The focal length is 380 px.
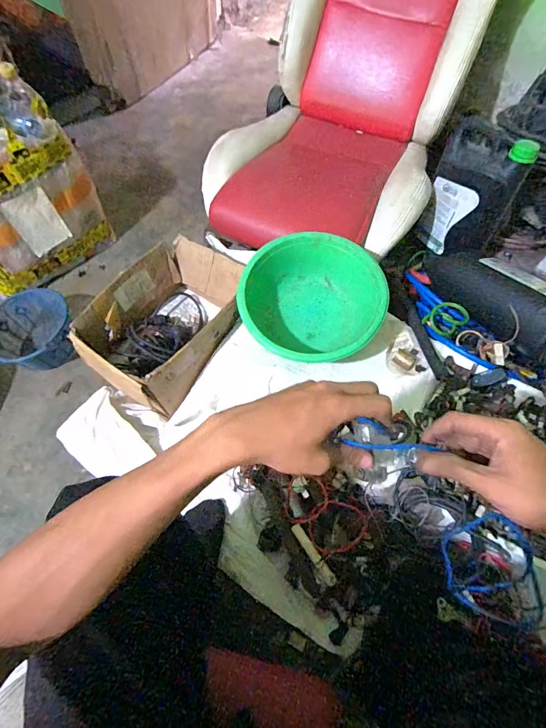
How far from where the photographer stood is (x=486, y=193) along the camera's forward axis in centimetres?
82.1

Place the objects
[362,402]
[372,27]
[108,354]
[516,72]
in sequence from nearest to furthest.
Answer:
[362,402] → [108,354] → [372,27] → [516,72]

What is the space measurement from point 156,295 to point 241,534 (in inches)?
21.09

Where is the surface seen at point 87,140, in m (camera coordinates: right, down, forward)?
(-0.664, -0.798, 1.342)

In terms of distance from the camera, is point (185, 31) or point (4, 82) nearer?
point (4, 82)

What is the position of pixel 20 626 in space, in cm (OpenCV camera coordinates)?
(-16.2, 16.8, 24.1)

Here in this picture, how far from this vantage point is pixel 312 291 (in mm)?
814

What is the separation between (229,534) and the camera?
728 mm

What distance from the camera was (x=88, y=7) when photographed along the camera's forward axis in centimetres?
112.6

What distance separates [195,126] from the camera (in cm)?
132.7

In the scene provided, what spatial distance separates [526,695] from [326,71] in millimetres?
1308

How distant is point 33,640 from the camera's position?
24.6cm

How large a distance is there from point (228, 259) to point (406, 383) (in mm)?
441

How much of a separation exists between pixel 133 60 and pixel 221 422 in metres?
1.559

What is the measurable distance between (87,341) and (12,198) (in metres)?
0.375

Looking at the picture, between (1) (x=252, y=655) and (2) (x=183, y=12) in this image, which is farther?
(2) (x=183, y=12)

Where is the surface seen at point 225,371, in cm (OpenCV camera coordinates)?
(-9.7, 1.6, 75.9)

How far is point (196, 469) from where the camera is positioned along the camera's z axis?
27.8 centimetres

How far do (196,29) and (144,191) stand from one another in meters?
0.777

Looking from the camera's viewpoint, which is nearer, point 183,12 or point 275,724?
point 275,724

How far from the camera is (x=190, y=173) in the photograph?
124.8cm

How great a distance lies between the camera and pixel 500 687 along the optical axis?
1.767ft

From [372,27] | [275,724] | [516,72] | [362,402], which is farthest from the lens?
[516,72]
